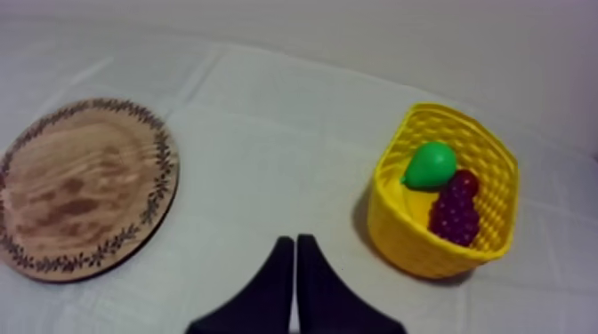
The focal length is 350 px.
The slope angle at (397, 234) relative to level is 82 degrees.
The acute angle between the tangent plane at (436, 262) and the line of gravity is 8 degrees.
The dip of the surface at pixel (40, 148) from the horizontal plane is 2 degrees.
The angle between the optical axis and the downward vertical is 39 degrees.
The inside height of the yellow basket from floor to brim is 10 cm.
